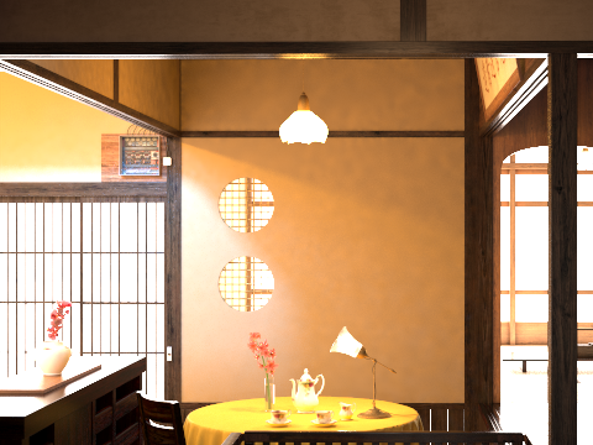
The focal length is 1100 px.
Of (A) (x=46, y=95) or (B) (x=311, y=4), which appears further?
(A) (x=46, y=95)

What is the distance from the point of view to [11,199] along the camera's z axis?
8541mm

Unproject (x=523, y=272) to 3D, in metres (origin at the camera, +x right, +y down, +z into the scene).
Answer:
(3.44, 0.76, 16.42)

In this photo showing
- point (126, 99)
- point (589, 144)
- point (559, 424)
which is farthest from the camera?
point (589, 144)

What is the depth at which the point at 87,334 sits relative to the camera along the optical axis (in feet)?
33.9

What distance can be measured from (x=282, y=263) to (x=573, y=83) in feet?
14.1

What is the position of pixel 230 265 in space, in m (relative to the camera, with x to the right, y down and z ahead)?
(-0.68, 0.44, 11.40)

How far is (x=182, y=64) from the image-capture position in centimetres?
839

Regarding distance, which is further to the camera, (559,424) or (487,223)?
(487,223)

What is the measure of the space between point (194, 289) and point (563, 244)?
449cm

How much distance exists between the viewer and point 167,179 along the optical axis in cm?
838

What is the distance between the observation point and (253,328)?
27.3ft

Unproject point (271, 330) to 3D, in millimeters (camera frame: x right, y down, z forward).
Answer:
(-187, 818, 8310)

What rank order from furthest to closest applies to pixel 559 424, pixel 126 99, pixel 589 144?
pixel 589 144
pixel 126 99
pixel 559 424

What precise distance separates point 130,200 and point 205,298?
0.94 metres

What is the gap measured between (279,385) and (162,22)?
4372 mm

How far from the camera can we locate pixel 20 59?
4865 mm

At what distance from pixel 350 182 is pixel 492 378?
1.83 metres

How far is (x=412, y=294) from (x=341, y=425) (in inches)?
98.8

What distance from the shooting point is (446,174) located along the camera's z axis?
323 inches

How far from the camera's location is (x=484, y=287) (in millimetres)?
8152

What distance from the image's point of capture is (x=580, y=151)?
651 inches

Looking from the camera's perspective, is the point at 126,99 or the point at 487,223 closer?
the point at 126,99
